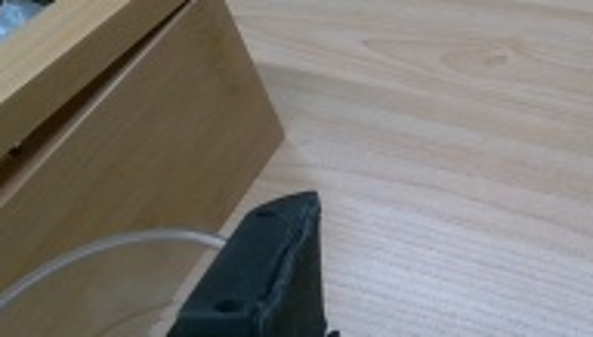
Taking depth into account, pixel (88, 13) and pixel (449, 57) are 0.144 meters apart.
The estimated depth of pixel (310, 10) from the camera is 0.331 meters.
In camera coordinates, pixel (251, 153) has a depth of 0.261 meters.
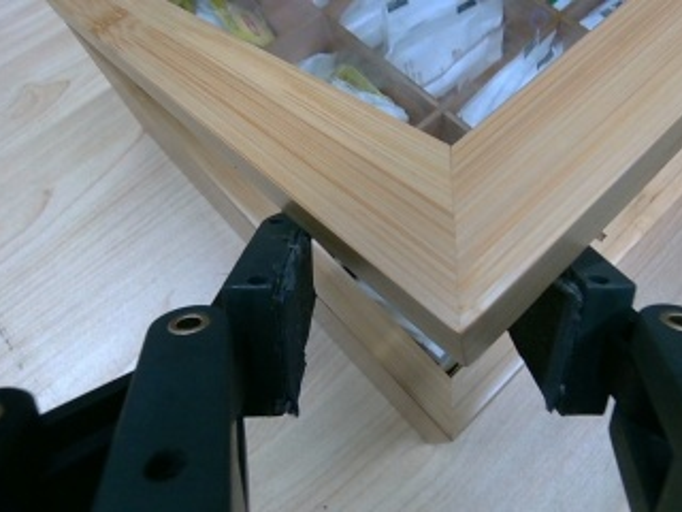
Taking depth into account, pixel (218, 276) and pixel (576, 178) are 0.184 meters apart.
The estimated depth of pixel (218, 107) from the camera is 0.110 meters.
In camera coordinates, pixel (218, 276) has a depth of 0.231 meters.
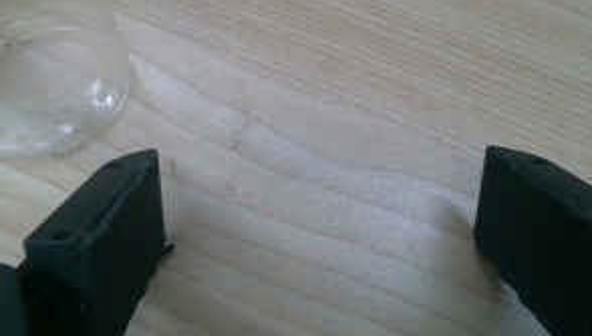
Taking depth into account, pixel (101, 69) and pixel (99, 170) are 0.059 meters apart.
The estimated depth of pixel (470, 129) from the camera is 0.120 meters.
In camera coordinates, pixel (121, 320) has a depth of 0.070 meters.
